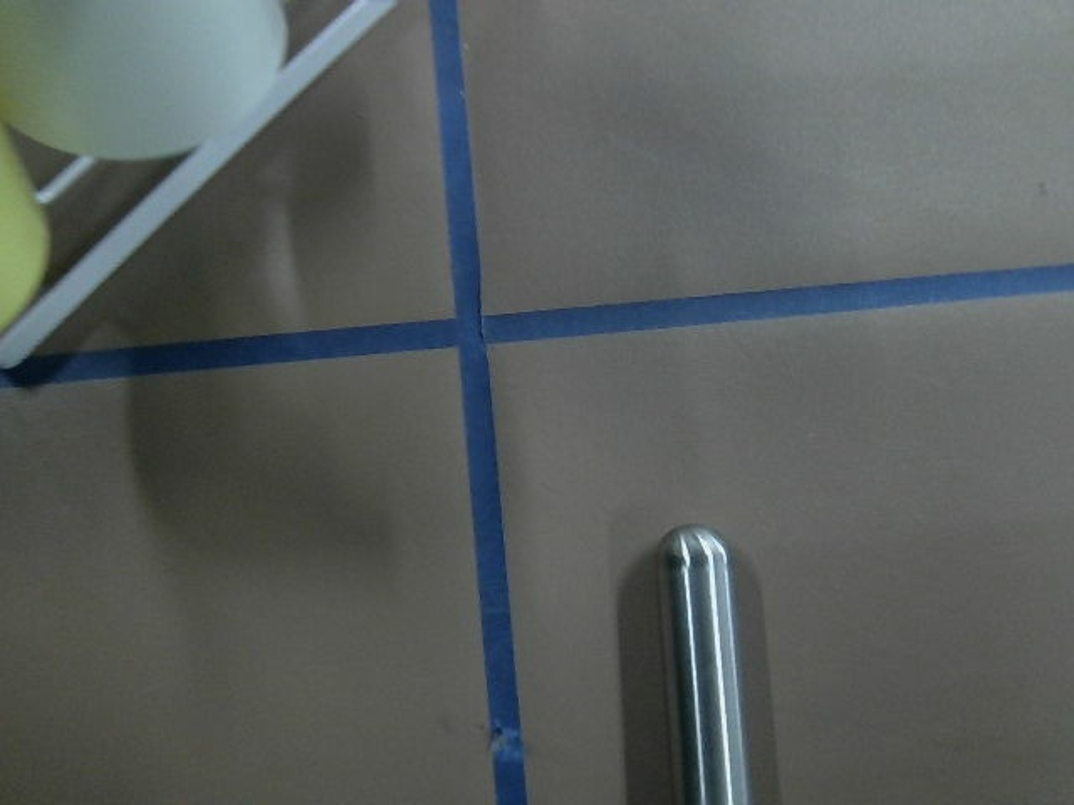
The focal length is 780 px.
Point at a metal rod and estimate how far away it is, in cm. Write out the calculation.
Pixel: (695, 566)
Edges: (668, 669), (736, 663)
Size in the image = sqrt((736 - 668)**2 + (669 - 663)**2) = 68 px
Actual size ~ 2.1 cm
Distance = focal length * actual size / size in the image = 780 * 2.1 / 68 = 24.1 cm
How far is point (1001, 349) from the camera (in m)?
0.27
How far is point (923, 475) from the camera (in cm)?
26.1
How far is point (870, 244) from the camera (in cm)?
26.8
